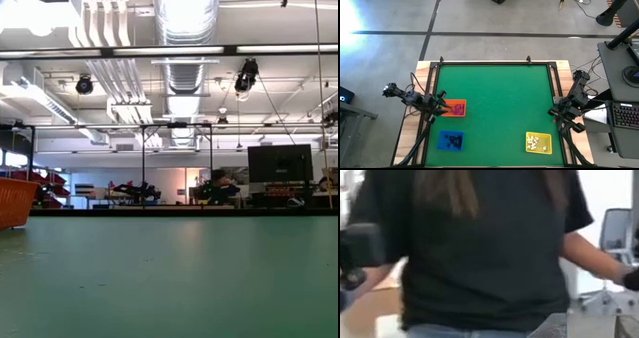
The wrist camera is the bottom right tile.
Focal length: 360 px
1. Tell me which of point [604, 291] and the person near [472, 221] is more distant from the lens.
Comparing the person near [472, 221] and point [604, 291], the more distant object is point [604, 291].
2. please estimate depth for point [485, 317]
The estimated depth of point [485, 317] from the camera is 740 mm.
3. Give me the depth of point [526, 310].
The camera is separated from point [526, 310] by 753 mm.
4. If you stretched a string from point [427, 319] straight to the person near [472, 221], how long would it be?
The vector from point [427, 319] to the person near [472, 221] has a length of 221 mm.
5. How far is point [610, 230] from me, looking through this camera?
The picture puts point [610, 230] at a depth of 3954 mm.
